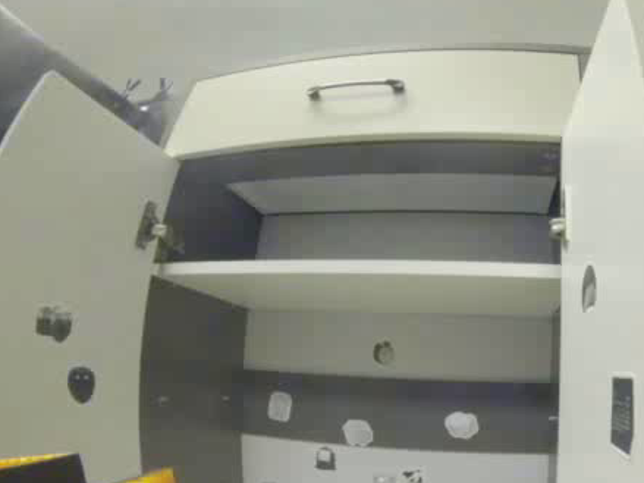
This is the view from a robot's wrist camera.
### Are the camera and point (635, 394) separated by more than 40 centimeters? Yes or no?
No.

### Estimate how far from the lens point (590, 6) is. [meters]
1.597 meters.

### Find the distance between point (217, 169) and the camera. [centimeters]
63.3 centimeters.

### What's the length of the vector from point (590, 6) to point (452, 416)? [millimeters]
1999 millimeters.

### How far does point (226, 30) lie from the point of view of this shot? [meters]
2.001 meters.

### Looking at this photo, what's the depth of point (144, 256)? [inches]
21.4 inches.

